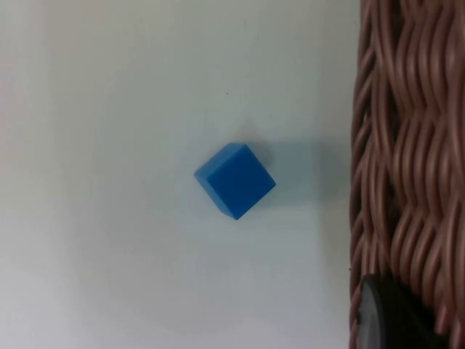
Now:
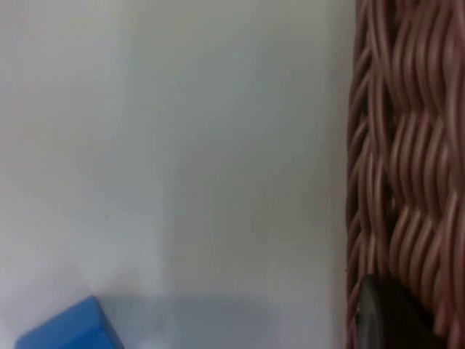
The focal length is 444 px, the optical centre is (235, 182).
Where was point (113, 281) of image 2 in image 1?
[244, 132]
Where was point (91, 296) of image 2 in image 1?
[234, 141]
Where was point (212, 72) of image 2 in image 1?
out of view
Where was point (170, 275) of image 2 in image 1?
[276, 125]
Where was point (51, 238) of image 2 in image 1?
[204, 109]
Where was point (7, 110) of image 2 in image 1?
[164, 35]
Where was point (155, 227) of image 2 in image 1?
[261, 95]
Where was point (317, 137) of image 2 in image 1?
[355, 16]
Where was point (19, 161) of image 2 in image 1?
[177, 65]
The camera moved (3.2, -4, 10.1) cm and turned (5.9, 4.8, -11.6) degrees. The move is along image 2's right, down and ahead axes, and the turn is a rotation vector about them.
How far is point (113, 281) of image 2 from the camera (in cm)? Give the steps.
Same point in image 1: (244, 132)
Lens distortion: small
Without the rotation = (244, 132) rotated by (-5.9, -4.8, 11.6) degrees = (212, 177)
Parallax in y = 177 - 281 = -104 px
Pixels from centre = 177 - 182 = -5 px
Depth = (focal length × move down - pixels from centre × move ahead) / parallax = (444 × (-4) - (-5) × 10.1) / (-104) = (-1776 - (-50.5)) / (-104) = -1725.5 / (-104) = 16.6 cm
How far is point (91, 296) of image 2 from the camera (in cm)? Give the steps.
Same point in image 1: (234, 141)
Lens distortion: small
Without the rotation = (234, 141) rotated by (-5.9, -4.8, 11.6) degrees = (201, 183)
Parallax in y = 183 - 296 = -113 px
Pixels from centre = 183 - 182 = 1 px
Depth = (focal length × move down - pixels from centre × move ahead) / parallax = (444 × (-4) - 1 × 10.1) / (-113) = (-1776 - 10.1) / (-113) = -1786.1 / (-113) = 15.8 cm
